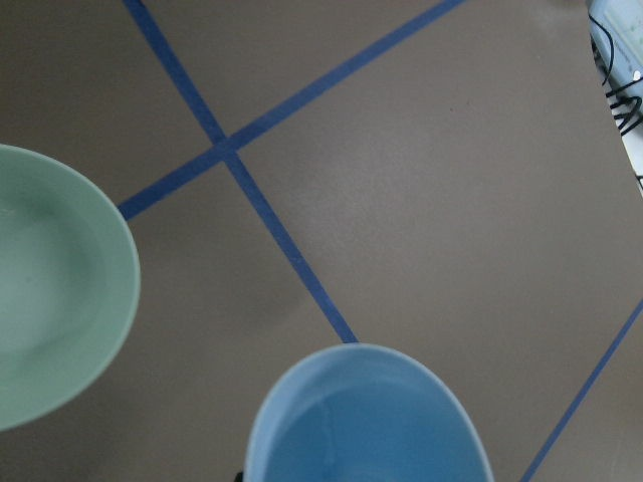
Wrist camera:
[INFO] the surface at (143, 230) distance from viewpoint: 26cm
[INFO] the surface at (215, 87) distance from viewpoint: 28cm
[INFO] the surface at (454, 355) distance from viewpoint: 38cm
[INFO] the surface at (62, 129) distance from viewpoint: 24cm
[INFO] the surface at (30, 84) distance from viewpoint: 23cm
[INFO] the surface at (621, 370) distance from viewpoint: 51cm
